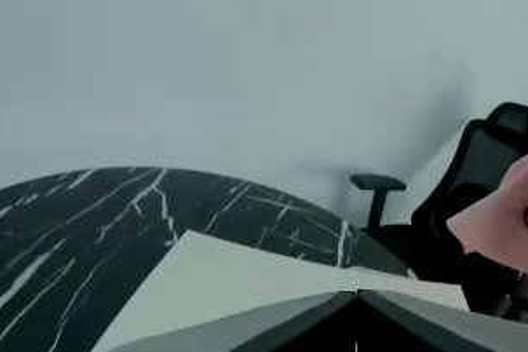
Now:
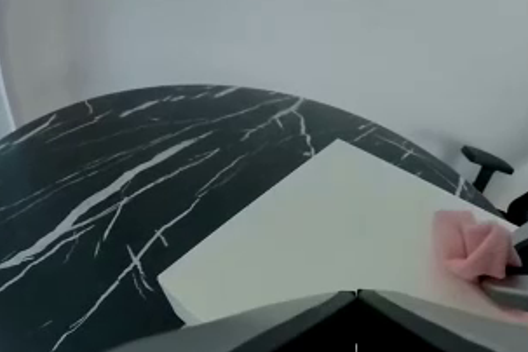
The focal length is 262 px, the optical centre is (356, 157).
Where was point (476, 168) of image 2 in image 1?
[369, 195]
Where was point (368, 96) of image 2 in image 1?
[244, 145]
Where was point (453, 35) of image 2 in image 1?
[320, 70]
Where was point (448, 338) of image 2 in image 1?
on the gripper
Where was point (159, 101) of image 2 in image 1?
[12, 207]
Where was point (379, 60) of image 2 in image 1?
[247, 106]
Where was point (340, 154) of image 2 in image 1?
[190, 251]
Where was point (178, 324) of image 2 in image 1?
out of view
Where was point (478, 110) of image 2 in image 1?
[359, 137]
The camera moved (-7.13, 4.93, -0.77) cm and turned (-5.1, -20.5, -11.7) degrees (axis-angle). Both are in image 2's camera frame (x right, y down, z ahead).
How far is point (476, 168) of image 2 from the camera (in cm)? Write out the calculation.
Match in image 1: (369, 195)
Lens distortion: too large to triangulate
Depth ~ 98.3 cm
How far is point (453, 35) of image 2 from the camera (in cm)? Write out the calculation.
Match in image 1: (320, 70)
Lens distortion: too large to triangulate
Depth ~ 72.9 cm
